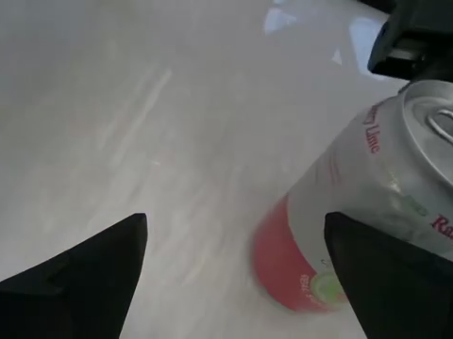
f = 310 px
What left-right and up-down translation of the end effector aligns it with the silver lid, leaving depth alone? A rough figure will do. 7 cm to the right; 3 cm up
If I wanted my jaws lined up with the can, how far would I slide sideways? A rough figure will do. 5 cm to the right
